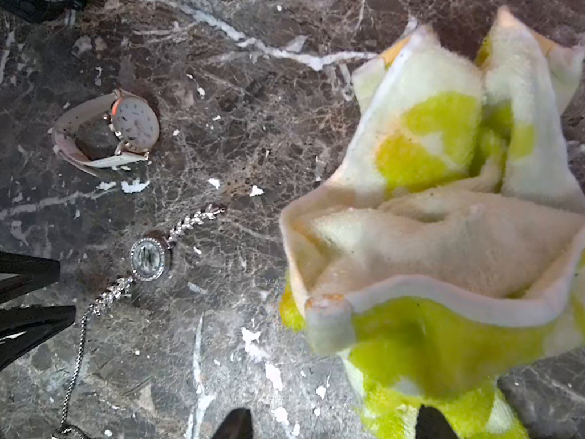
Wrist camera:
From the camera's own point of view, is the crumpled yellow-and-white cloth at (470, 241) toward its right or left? right
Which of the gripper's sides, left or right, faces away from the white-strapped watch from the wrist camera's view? right
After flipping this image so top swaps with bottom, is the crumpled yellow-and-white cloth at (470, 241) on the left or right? right
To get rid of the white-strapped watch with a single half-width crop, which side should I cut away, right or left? left
